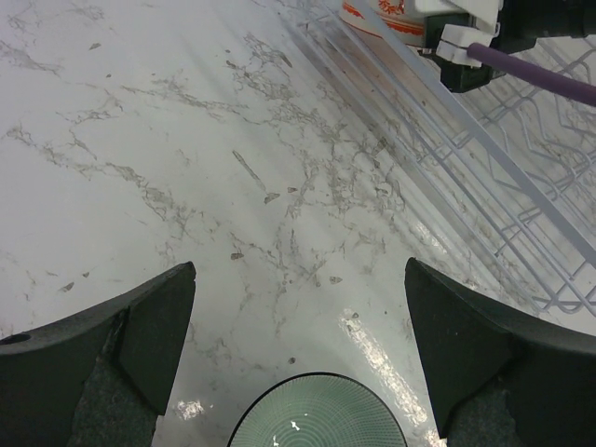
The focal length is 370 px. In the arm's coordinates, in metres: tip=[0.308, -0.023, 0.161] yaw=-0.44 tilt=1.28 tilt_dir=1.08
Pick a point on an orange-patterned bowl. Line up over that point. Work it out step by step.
Orange-patterned bowl: pixel (396, 20)
Where the gripper would land: (273, 321)
Error right in the image ≈ 0.088 m
Error up in the image ≈ 0.227 m
Image right, in the arm's axes = (cos(yaw), sin(yaw)) = (cos(-0.44), sin(-0.44)) = (0.905, -0.426)
Image up, in the arm's axes = (-sin(yaw), cos(yaw)) = (0.426, 0.905)
Move = error right × image right + error up × image up = 0.088 × (0.905, -0.426) + 0.227 × (0.426, 0.905) = (0.176, 0.168) m
New position = tip + move = (0.308, -0.023) + (0.176, 0.168) = (0.484, 0.145) m
Distance to move = √(0.176² + 0.168²) = 0.243 m
Lined up before moving (within 0.02 m)? 0.243 ≥ 0.02, so no
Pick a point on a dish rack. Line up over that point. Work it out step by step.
Dish rack: pixel (472, 172)
Where the gripper would land: (273, 321)
Error right in the image ≈ 0.204 m
Error up in the image ≈ 0.154 m
Image right, in the arm's axes = (cos(yaw), sin(yaw)) = (cos(-0.44), sin(-0.44)) = (0.905, -0.426)
Image up, in the arm's axes = (-sin(yaw), cos(yaw)) = (0.426, 0.905)
Move = error right × image right + error up × image up = 0.204 × (0.905, -0.426) + 0.154 × (0.426, 0.905) = (0.250, 0.052) m
New position = tip + move = (0.308, -0.023) + (0.250, 0.052) = (0.558, 0.029) m
Distance to move = √(0.250² + 0.052²) = 0.255 m
Lined up before moving (within 0.02 m)? 0.255 ≥ 0.02, so no
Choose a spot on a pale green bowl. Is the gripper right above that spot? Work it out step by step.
Pale green bowl: pixel (319, 409)
Where the gripper would land: (273, 321)
Error right in the image ≈ 0.033 m
Error up in the image ≈ -0.062 m
Image right, in the arm's axes = (cos(yaw), sin(yaw)) = (cos(-0.44), sin(-0.44)) = (0.905, -0.426)
Image up, in the arm's axes = (-sin(yaw), cos(yaw)) = (0.426, 0.905)
Move = error right × image right + error up × image up = 0.033 × (0.905, -0.426) + (-0.062) × (0.426, 0.905) = (0.003, -0.070) m
New position = tip + move = (0.308, -0.023) + (0.003, -0.070) = (0.311, -0.093) m
Distance to move = √(0.003² + (-0.070)²) = 0.070 m
Lined up (within 0.02 m)? 0.070 ≥ 0.02, so no
